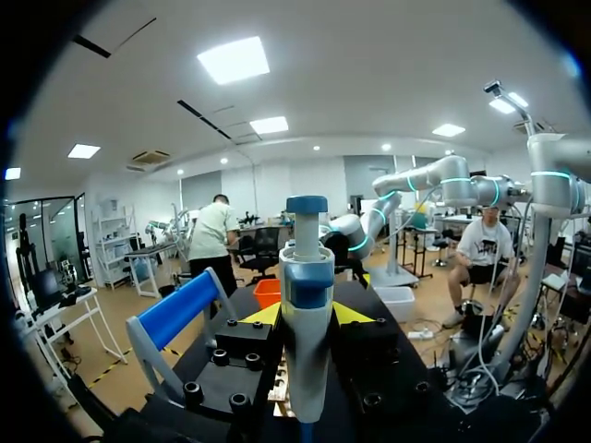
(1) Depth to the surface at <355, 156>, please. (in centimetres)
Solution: Estimated at 543 centimetres.
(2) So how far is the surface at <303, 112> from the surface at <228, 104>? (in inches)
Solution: Somewhere around 47 inches.
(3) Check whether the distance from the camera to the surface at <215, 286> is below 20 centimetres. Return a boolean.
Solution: False
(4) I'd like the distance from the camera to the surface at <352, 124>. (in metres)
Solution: Roughly 3.31 metres.
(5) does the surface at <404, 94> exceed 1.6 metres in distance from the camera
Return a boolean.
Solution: True
